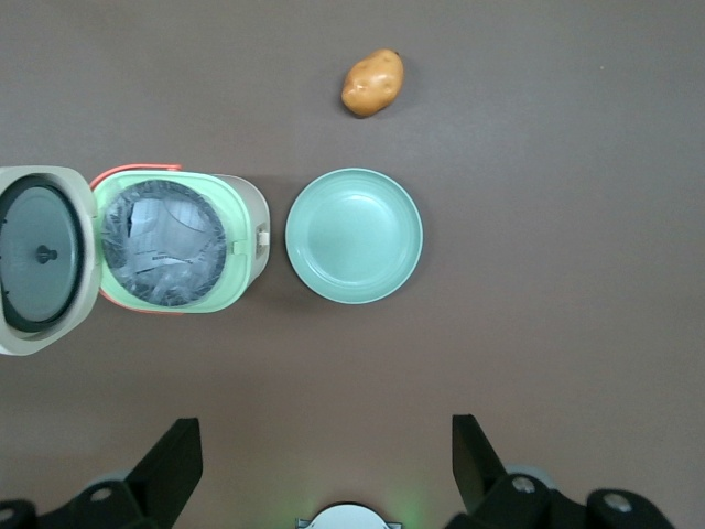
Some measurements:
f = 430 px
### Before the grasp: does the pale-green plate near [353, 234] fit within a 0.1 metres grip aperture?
Nope.

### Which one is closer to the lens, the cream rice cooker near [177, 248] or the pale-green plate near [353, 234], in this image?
That would be the cream rice cooker.

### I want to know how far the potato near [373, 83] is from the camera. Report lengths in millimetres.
It's 545 millimetres away.

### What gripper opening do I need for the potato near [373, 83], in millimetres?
Around 91 millimetres across.

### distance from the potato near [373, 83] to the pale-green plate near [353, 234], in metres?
The distance is about 0.209 metres.

